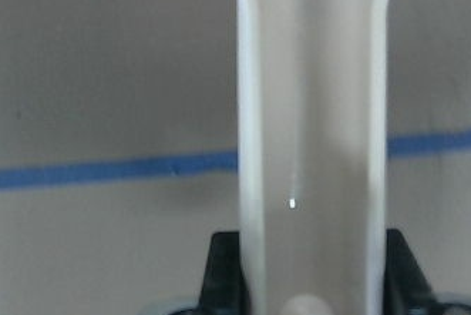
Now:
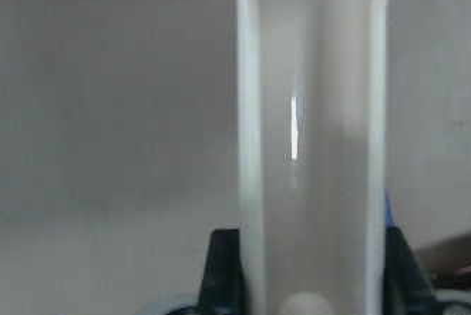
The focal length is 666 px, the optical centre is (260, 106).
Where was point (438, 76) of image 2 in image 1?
out of view
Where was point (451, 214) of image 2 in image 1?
out of view
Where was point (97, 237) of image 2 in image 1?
out of view
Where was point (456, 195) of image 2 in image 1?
out of view
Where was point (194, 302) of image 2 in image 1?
on the gripper
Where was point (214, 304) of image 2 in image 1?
on the gripper
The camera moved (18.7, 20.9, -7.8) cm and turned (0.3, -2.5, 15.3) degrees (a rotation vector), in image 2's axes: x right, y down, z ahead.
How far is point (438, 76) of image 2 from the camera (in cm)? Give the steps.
In image 1: out of view, so can't triangulate
Depth ≈ 38.4 cm
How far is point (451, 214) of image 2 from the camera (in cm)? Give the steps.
In image 1: out of view, so can't triangulate
Depth ≈ 39.7 cm
